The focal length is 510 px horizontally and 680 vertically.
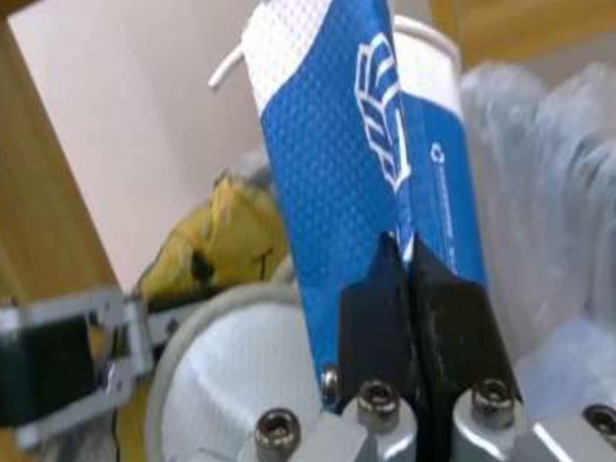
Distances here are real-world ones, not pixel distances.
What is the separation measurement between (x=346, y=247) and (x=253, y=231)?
3.30 inches

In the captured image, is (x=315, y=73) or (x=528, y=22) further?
(x=528, y=22)

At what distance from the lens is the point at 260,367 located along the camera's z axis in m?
0.207

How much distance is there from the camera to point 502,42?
1.136ft

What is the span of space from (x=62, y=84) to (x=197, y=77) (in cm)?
33.0

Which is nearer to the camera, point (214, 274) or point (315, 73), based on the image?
point (315, 73)

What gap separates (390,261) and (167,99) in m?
1.082

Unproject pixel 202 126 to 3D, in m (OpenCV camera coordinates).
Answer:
(-0.230, -0.172, 1.152)

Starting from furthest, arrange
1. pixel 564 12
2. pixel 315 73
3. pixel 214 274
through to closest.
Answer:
1. pixel 564 12
2. pixel 214 274
3. pixel 315 73

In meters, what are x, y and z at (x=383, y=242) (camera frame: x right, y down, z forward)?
(0.023, 0.003, 0.149)

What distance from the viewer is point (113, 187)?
1.270 meters

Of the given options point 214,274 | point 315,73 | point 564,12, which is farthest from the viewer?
point 564,12

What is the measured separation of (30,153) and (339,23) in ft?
2.711

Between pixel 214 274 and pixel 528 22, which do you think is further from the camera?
pixel 528 22

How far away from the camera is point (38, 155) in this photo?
86.1 cm

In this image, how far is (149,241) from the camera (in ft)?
4.241

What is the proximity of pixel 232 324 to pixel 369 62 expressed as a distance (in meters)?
0.105

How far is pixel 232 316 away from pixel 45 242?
0.736 meters

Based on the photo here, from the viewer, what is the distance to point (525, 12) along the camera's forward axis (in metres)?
0.336

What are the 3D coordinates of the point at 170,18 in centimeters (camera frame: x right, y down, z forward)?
(-27.6, -32.4, 108.1)

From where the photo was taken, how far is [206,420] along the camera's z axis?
203mm

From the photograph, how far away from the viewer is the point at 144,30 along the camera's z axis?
110.5 centimetres

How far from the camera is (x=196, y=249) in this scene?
232 millimetres
